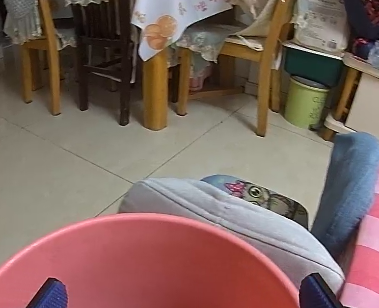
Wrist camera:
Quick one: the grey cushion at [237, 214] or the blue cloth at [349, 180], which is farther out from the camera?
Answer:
blue cloth
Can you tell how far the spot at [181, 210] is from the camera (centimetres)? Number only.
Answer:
29.1
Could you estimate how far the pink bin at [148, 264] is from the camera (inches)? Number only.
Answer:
8.5
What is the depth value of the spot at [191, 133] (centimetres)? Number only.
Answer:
137.5
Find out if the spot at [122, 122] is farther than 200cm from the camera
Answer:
nope
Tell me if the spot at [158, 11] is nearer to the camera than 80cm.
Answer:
nope
